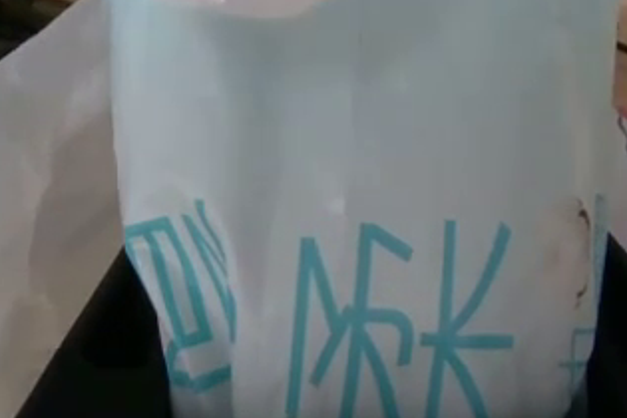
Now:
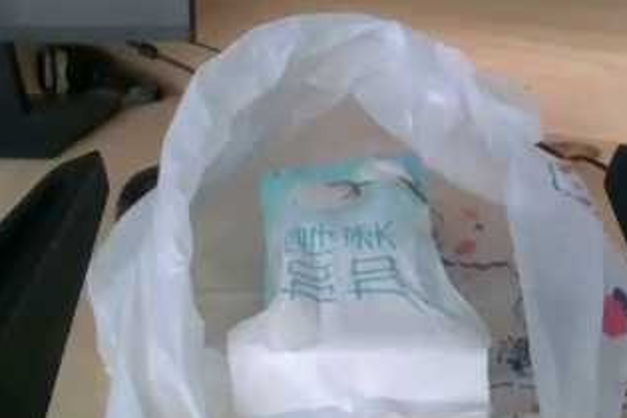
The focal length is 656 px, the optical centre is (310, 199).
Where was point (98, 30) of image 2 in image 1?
out of view
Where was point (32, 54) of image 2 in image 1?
out of view
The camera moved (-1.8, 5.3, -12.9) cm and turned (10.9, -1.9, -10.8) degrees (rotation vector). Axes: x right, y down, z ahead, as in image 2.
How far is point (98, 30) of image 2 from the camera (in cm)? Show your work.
Match in image 1: out of view, so can't triangulate
Depth ≈ 66.8 cm
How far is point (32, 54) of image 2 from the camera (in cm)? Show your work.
Match in image 1: out of view, so can't triangulate
Depth ≈ 82.3 cm
